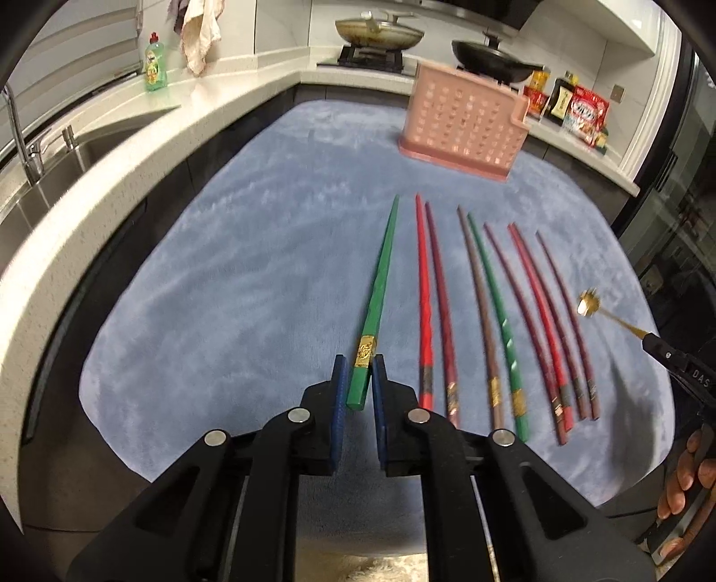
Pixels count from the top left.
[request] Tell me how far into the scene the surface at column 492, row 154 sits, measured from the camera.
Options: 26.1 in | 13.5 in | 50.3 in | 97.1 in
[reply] 13.5 in
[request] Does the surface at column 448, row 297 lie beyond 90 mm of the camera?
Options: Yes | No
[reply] Yes
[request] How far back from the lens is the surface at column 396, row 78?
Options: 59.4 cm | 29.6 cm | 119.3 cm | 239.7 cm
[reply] 59.4 cm
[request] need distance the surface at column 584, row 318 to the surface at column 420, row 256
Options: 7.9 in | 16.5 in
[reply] 7.9 in
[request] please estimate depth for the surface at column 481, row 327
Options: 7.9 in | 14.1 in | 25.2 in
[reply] 7.9 in
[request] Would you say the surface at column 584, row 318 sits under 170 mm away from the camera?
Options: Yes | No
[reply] No
